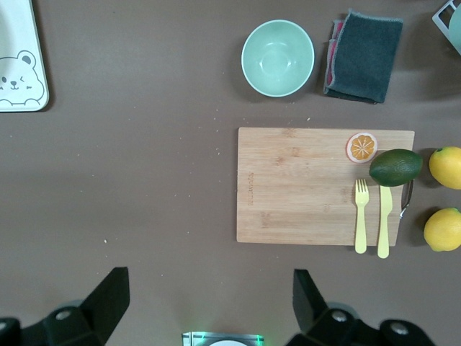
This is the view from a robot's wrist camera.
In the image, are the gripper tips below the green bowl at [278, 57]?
Yes.
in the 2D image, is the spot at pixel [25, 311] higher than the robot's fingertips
No.
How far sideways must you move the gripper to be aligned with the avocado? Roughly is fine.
29 cm right.
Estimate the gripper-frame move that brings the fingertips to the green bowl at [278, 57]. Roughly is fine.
10 cm right, 23 cm up and 36 cm forward.
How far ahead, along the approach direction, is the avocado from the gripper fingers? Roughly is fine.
31 cm.
